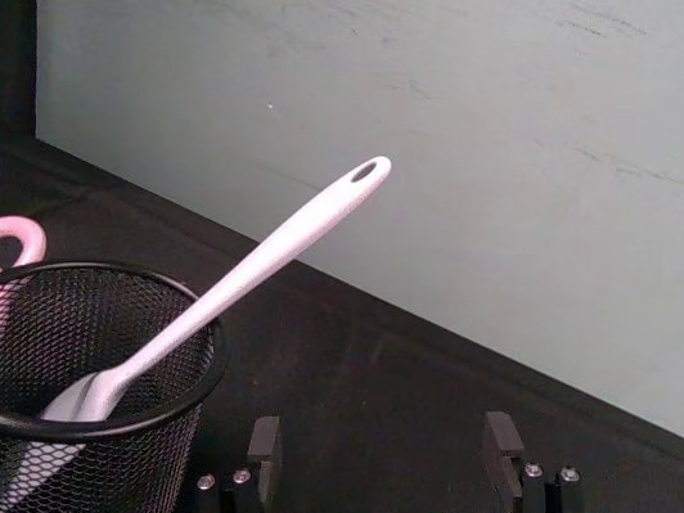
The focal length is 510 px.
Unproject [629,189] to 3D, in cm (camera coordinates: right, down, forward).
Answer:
(36.0, -8.4, 62.5)

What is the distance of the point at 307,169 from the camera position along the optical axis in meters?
0.749

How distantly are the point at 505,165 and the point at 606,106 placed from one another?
134 millimetres

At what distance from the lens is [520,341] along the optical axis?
750 mm

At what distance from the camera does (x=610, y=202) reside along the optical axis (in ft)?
2.094

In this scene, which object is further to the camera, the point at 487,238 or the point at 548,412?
the point at 487,238

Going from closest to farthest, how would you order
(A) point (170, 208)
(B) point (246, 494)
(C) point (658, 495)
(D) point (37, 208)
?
(B) point (246, 494) < (C) point (658, 495) < (D) point (37, 208) < (A) point (170, 208)

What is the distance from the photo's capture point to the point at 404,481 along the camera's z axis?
0.965 feet

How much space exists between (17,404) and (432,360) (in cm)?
26.9

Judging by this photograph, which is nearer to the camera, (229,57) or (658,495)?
(658,495)

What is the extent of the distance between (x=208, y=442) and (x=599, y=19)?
598mm

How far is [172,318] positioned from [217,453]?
0.103 m

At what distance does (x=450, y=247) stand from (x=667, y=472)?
0.409m

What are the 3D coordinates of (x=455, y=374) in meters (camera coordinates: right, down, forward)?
(0.085, 0.088, 0.379)

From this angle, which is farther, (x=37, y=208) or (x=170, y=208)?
(x=170, y=208)

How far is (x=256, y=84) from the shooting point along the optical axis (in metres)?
0.724

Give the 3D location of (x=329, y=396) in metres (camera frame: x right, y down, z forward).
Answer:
(-0.008, 0.090, 0.329)

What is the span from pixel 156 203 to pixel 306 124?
1.077 ft

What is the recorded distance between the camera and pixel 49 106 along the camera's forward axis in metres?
0.853

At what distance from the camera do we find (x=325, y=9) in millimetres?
655

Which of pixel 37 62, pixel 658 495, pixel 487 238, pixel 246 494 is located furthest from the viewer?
pixel 37 62

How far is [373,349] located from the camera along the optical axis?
14.85 inches

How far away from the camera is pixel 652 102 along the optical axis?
22.89 inches
